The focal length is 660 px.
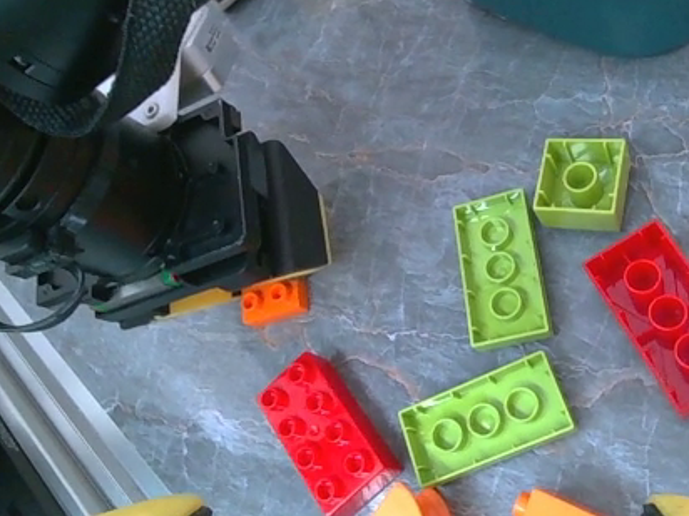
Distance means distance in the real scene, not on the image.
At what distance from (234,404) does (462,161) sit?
15.8 cm

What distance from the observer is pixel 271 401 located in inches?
11.23

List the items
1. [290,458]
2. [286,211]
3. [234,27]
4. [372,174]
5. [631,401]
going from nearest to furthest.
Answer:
1. [631,401]
2. [286,211]
3. [290,458]
4. [372,174]
5. [234,27]

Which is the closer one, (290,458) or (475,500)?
(475,500)

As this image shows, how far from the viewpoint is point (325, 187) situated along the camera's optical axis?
1.109ft

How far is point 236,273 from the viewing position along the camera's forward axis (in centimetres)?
23.6

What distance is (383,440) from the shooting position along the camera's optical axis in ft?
0.895

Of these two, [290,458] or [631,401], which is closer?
[631,401]

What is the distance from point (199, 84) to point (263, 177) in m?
0.065

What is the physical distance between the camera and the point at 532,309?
253mm

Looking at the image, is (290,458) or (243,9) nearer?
(290,458)

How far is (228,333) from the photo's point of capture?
0.335m

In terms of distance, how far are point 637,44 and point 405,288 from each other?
143 millimetres

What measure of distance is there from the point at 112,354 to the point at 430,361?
18.7 centimetres

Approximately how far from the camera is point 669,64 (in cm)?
26.9

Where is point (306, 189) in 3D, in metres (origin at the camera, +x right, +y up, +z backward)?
(-0.015, 0.029, -0.280)

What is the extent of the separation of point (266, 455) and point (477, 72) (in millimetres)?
207

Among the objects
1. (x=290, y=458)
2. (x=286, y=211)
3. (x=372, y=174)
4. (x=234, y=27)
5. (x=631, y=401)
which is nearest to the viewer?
(x=631, y=401)

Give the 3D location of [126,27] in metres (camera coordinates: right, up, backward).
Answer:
(-0.049, 0.053, -0.157)

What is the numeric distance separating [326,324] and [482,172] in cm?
10.1

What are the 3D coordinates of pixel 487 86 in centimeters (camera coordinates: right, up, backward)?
(6.9, 8.3, -31.1)

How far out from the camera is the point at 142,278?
9.62 inches

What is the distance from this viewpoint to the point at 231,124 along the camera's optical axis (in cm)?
24.6
